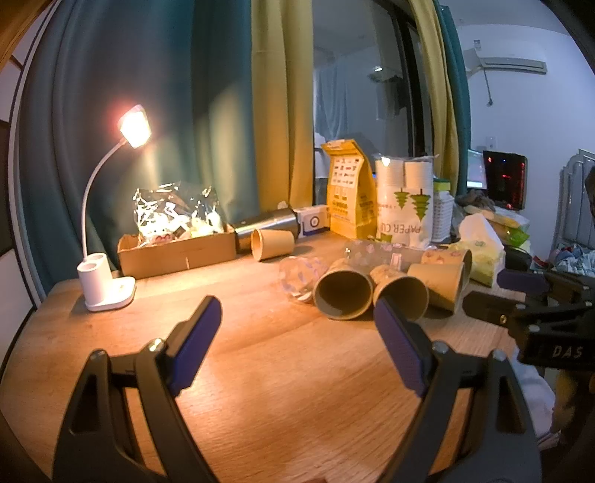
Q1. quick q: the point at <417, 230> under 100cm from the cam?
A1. yes

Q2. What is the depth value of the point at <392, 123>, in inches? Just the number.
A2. 50.3

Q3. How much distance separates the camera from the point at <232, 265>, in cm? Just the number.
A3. 46.9

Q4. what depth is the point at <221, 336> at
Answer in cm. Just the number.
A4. 25.8

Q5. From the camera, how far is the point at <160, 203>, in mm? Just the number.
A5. 439

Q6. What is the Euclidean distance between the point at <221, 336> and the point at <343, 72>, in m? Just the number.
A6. 1.829

